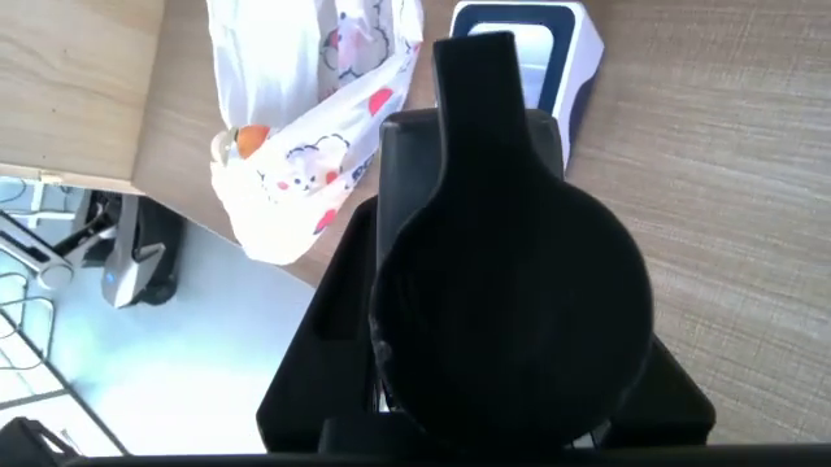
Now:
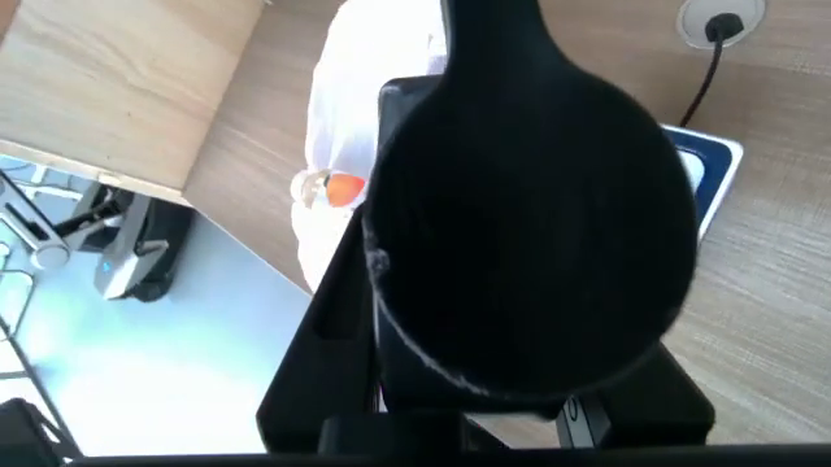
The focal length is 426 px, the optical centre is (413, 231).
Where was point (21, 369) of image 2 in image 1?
[60, 387]
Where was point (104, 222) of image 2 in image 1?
[99, 235]
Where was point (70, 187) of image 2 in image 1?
[66, 209]
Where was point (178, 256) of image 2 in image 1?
[177, 257]
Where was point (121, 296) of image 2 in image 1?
[130, 303]
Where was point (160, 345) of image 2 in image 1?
[177, 344]
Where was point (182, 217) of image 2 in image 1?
[167, 217]
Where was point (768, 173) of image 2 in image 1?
[638, 35]
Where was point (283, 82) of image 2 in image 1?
[199, 52]
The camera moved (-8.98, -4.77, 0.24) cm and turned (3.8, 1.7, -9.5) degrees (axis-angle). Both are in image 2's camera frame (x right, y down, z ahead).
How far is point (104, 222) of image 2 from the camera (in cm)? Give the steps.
In image 1: (99, 235)
Lens distortion: small
Corrected for the turn = (99, 235) rotated by (-3.8, -1.7, 9.5) degrees = (81, 209)
Parallax in x = 81 − 104 = -23 px
Pixels from centre = 81 − 413 = -332 px
Depth = (focal length × move right − pixels from centre × move ahead) ÷ parallax = (426 × (-8.98) − (-332) × 0.24) ÷ (-23) = (-3825.48 − (-79.68)) ÷ (-23) = -3745.8 ÷ (-23) = 162.9 cm
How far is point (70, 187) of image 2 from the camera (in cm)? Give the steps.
In image 1: (66, 209)
Lens distortion: small
Corrected for the turn = (66, 209) rotated by (-3.8, -1.7, 9.5) degrees = (53, 178)
Parallax in x = 53 − 70 = -17 px
Pixels from centre = 53 − 413 = -360 px
Depth = (focal length × move right − pixels from centre × move ahead) ÷ parallax = (426 × (-8.98) − (-360) × 0.24) ÷ (-17) = (-3825.48 − (-86.4)) ÷ (-17) = -3739.08 ÷ (-17) = 219.9 cm
